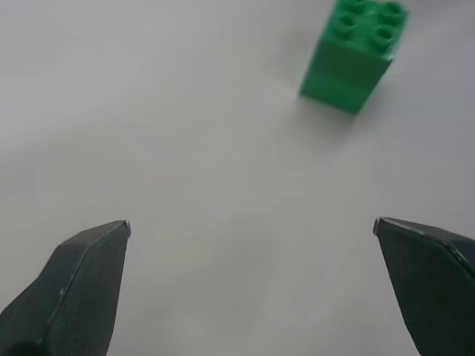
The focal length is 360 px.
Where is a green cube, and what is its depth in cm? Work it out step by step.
Position in the image: (355, 51)
Edges: (321, 37), (388, 64)
Size in pixels = sqrt((388 - 321)^2 + (64 - 37)^2) = 72 px
True size ≈ 3.0 cm
Distance from the camera = focal length * true size / size in pixels = 360 * 3.0 / 72 = 15.0 cm
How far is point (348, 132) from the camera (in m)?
0.17
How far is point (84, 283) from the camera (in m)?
0.07
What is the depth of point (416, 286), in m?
0.08
